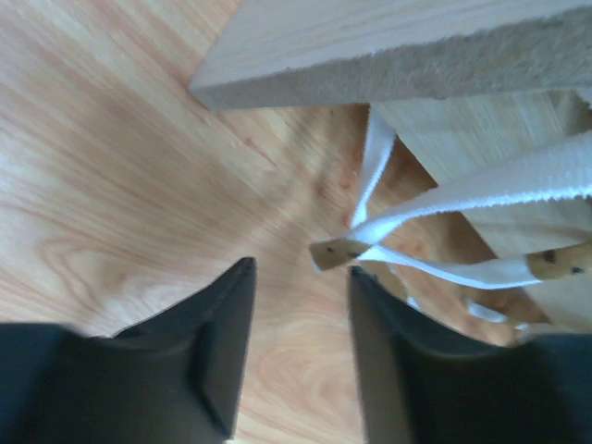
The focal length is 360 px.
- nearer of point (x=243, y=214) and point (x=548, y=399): Point (x=548, y=399)
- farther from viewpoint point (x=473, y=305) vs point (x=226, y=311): Point (x=473, y=305)
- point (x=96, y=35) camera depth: 12.7 cm
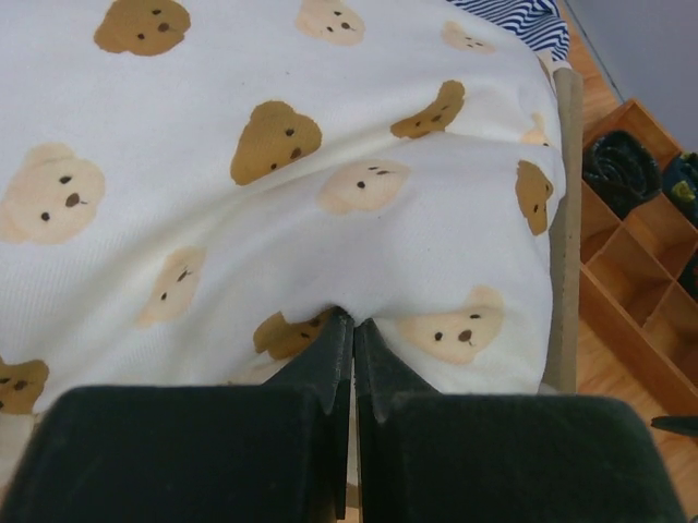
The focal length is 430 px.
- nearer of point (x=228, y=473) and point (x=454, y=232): Point (x=228, y=473)
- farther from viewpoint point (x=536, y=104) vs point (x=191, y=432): Point (x=536, y=104)
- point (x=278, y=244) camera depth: 14.8 cm
